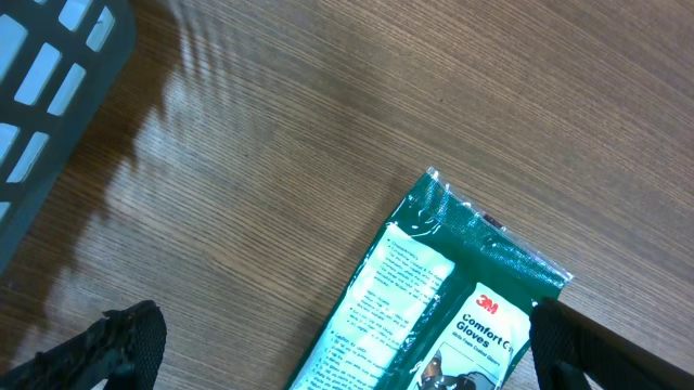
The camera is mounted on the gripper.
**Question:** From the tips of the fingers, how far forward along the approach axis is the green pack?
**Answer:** 100 mm

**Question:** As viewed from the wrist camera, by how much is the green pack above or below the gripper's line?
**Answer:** 111 mm down

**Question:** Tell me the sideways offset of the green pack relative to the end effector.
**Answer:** 52 mm right

